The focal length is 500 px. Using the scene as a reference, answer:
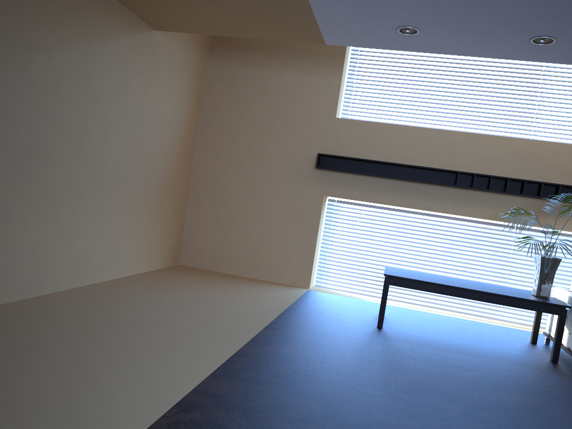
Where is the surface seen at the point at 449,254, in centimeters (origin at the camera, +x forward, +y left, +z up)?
(724, -239, -40)

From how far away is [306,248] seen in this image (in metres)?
7.32

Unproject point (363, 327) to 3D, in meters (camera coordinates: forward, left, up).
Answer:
(5.38, -0.85, -1.09)

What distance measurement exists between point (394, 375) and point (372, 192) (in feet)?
11.9

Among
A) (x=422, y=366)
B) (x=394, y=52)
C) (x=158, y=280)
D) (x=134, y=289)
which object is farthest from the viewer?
(x=394, y=52)

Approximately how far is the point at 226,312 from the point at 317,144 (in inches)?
125

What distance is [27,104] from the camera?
417 cm

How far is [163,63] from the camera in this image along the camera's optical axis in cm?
628

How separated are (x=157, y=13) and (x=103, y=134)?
4.72 feet

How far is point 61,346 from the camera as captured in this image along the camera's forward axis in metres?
3.44

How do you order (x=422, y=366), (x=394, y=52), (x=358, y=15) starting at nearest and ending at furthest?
(x=422, y=366) → (x=358, y=15) → (x=394, y=52)

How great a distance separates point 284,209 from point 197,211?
1.37 metres

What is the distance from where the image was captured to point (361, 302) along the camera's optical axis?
686 cm

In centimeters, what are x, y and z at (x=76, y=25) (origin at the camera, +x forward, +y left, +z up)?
(460, 195, 188)

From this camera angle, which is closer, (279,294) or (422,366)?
(422,366)

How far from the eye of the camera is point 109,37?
512cm

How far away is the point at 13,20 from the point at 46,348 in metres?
2.55

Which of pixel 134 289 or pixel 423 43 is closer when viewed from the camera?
pixel 423 43

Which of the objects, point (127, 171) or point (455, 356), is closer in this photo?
point (455, 356)

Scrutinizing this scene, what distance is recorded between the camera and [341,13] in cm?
459

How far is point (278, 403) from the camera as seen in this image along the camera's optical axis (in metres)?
3.04

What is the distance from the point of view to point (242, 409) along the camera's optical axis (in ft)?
9.44

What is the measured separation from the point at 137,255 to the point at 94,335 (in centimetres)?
271
